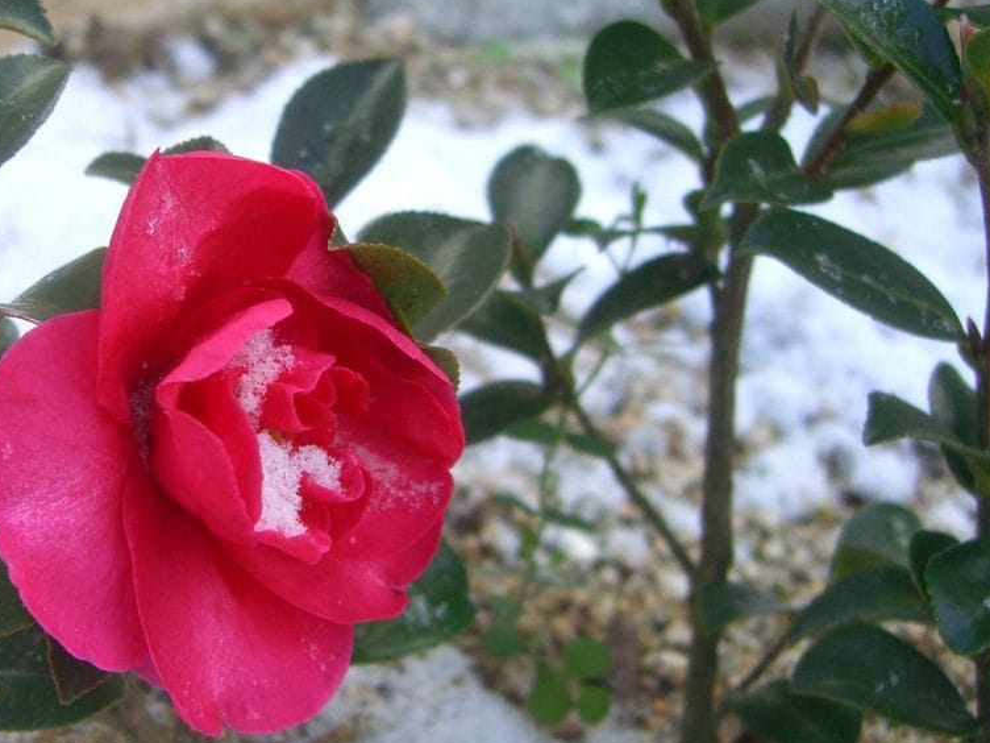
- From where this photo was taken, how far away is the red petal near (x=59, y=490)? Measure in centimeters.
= 30.4
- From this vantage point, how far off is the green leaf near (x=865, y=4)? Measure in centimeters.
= 33.0
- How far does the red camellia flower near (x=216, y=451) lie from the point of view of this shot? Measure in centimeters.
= 29.2
